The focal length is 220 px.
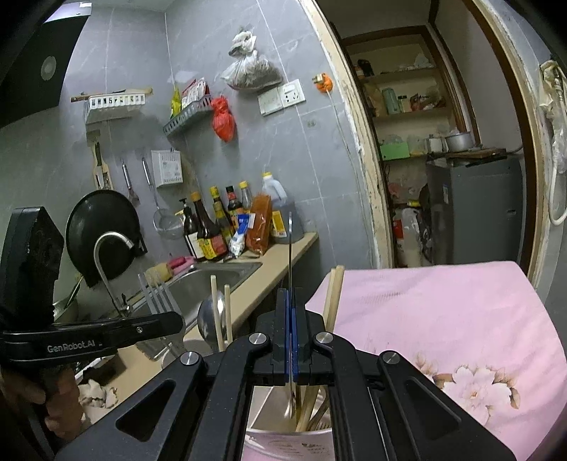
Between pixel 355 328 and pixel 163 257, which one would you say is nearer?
pixel 355 328

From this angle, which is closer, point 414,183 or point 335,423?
point 335,423

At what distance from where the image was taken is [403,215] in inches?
57.60

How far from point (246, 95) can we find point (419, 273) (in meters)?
0.808

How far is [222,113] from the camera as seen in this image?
2.312ft

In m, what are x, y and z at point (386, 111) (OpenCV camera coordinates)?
(0.868, -1.098, 1.486)

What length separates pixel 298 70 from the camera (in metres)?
0.576

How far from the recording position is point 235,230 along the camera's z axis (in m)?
0.872

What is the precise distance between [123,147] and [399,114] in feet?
6.457

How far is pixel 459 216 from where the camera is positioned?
80.1 centimetres

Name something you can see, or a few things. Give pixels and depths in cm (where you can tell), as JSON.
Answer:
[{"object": "knife", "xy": [289, 248]}, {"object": "faucet", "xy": [99, 262], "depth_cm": 46.1}, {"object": "holder", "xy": [283, 439]}]

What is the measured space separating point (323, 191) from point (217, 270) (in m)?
0.450

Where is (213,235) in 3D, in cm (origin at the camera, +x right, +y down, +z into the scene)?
(-25.9, -1.2, 76.6)

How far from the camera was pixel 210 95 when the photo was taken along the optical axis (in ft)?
2.422

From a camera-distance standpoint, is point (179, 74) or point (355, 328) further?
point (179, 74)

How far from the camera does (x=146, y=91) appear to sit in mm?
592

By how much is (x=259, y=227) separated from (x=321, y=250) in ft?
0.835

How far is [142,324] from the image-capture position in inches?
4.82
